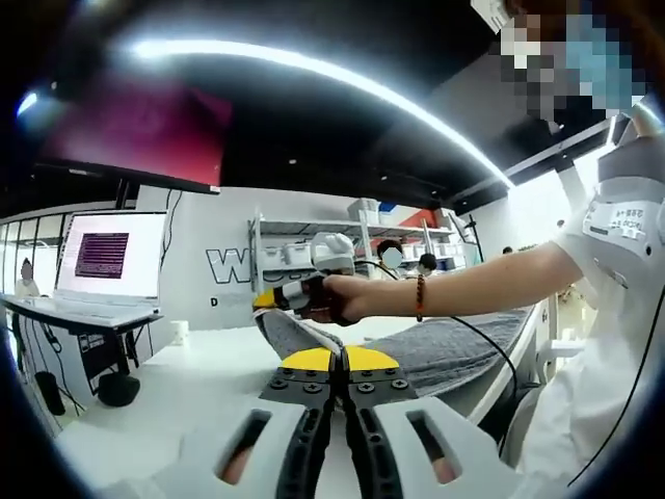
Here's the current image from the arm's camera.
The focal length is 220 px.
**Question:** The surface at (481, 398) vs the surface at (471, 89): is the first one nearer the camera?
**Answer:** Yep.

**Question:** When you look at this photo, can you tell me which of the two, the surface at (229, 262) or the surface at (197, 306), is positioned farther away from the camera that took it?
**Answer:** It would be the surface at (229, 262).

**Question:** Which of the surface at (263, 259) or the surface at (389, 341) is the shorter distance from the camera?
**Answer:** The surface at (389, 341) is nearer the lens.

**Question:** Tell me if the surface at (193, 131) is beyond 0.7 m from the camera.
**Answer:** Nope.

